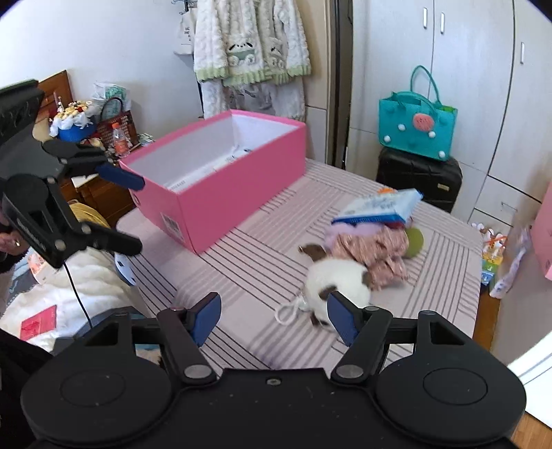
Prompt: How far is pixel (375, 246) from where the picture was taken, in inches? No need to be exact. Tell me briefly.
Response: Pixel (375, 246) lies at roughly 11 inches from the camera.

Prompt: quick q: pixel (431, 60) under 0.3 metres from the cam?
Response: no

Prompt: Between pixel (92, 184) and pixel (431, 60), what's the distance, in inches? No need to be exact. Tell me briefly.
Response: Straight-line distance, pixel (92, 184) to pixel (431, 60): 60 inches.

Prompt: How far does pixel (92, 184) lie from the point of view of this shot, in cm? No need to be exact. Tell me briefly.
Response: The camera is separated from pixel (92, 184) by 92 centimetres.

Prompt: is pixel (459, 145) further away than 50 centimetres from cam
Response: yes

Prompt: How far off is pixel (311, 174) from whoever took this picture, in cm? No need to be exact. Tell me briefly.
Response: In this image, the depth of pixel (311, 174) is roughly 51 centimetres.

